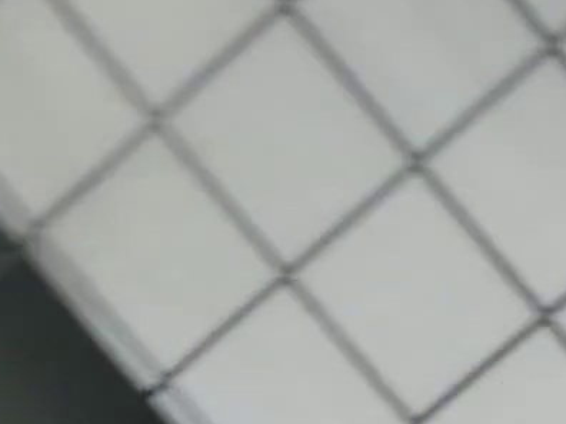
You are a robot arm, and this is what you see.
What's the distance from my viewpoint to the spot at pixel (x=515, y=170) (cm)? About 30 centimetres.
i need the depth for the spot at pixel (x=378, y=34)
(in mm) Maybe 302 millimetres.
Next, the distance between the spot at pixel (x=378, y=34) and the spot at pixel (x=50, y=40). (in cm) Best guess: 8 centimetres.
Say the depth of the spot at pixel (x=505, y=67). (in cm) It's about 30 centimetres away.
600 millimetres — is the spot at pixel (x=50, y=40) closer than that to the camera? yes
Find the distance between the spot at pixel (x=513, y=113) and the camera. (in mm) The spot at pixel (x=513, y=113) sits about 296 millimetres away.
